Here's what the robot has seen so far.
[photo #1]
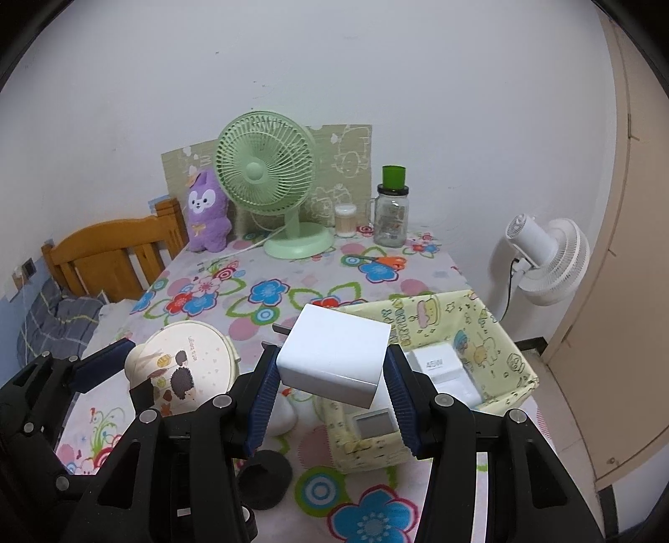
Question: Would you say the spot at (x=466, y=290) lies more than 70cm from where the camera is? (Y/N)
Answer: N.

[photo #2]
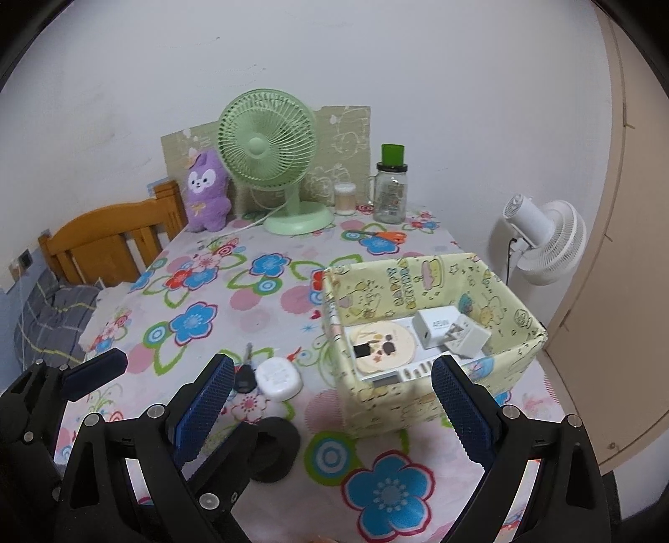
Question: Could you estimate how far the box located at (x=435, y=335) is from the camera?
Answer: About 27.3cm.

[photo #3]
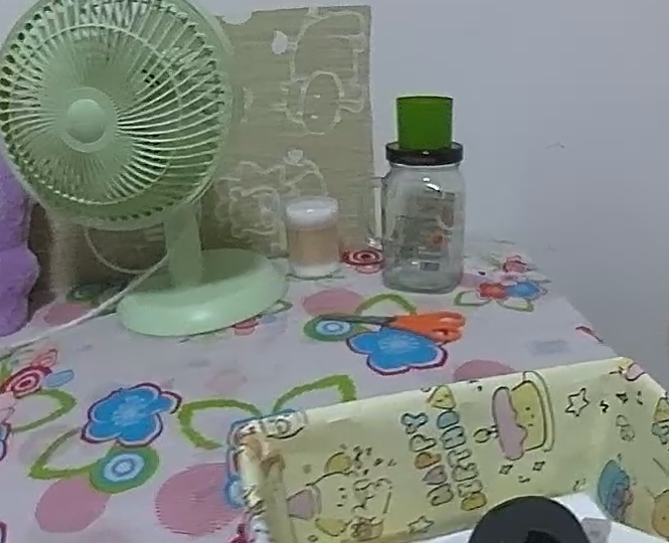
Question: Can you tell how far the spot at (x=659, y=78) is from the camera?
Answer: About 67.4cm.

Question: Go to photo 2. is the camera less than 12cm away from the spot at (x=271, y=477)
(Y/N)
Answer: N.

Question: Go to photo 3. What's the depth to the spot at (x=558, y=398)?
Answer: About 27.8cm.

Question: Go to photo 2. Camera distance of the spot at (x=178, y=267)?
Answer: About 48.3cm.

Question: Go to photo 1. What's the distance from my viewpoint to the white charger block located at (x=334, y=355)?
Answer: About 10.9cm.

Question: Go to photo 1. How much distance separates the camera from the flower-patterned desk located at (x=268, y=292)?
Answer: About 47.0cm.

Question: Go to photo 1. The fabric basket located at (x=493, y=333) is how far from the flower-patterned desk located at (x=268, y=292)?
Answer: About 37.9cm.

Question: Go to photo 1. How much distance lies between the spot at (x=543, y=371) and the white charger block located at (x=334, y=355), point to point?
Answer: About 150.8cm.

